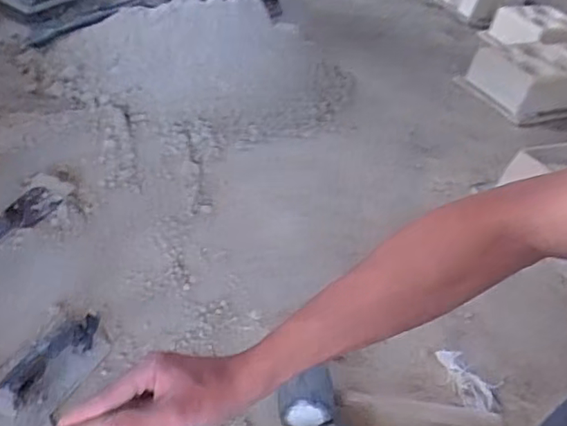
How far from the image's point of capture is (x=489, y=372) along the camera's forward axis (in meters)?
0.86

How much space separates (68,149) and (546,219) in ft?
2.81

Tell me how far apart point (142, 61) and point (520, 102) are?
1038 mm

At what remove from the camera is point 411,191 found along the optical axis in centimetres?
119.9

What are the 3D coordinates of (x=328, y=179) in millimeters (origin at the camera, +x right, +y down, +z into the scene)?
(87, -66, 1164)

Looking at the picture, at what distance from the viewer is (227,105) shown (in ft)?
4.03

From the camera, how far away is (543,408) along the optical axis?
0.83 metres

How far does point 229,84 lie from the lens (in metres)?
1.24

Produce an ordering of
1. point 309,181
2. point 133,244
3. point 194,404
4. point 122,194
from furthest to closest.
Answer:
point 309,181 → point 122,194 → point 133,244 → point 194,404

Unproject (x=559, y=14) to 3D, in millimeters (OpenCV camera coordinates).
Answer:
(1004, -729, 2297)

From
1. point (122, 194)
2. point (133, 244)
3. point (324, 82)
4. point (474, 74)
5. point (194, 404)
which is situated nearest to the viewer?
point (194, 404)

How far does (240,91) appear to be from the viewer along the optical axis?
1243mm

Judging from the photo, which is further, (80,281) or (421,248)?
(80,281)

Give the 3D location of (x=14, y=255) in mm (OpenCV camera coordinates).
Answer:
(-406, 64, 786)

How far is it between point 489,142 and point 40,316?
46.93 inches

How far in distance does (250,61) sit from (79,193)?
545 millimetres

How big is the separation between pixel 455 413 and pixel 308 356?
0.41m

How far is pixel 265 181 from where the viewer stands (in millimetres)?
1113

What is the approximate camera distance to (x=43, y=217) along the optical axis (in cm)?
86.3

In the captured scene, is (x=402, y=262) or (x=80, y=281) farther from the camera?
(x=80, y=281)

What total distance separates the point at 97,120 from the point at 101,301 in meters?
0.49

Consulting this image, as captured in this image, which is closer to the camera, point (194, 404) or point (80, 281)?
point (194, 404)

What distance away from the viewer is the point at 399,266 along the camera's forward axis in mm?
454
